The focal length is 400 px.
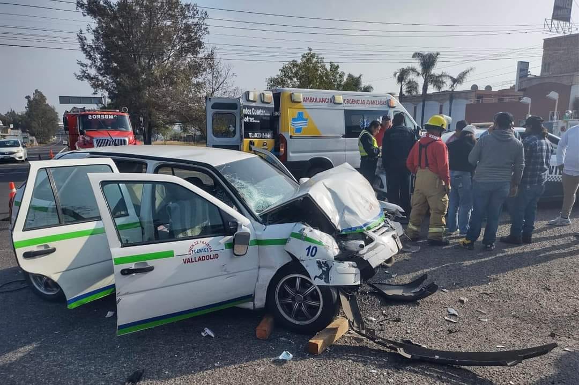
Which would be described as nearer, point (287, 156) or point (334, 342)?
point (334, 342)

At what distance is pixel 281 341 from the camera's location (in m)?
3.47

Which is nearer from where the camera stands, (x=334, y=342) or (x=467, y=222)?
(x=334, y=342)

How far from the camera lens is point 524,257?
5691 mm

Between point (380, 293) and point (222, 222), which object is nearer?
point (222, 222)

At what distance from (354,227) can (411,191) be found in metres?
4.38

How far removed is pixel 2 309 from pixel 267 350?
2.92 metres

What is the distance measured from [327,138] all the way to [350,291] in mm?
6769

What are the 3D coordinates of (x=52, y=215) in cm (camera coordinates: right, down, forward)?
(-233, 22, 391)

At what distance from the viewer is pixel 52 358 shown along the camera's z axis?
326 cm

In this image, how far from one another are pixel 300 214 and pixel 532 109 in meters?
52.5

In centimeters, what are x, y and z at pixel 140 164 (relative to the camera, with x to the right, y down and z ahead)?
(-163, -30, 435)

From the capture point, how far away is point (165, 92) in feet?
93.4

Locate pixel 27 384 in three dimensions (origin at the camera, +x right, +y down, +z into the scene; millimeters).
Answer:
(-1914, 1403, 2914)

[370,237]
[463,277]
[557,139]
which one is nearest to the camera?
[370,237]

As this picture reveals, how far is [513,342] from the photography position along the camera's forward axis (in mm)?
3443

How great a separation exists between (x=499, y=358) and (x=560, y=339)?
1.03 meters

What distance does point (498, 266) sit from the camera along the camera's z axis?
5.33 meters

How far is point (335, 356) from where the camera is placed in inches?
128

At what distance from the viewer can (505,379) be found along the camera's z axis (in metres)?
2.92

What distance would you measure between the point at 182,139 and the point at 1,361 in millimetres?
40337

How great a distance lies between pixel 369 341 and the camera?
347 centimetres

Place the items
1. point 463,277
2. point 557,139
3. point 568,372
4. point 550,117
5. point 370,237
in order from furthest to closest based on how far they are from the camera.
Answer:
point 550,117
point 557,139
point 463,277
point 370,237
point 568,372
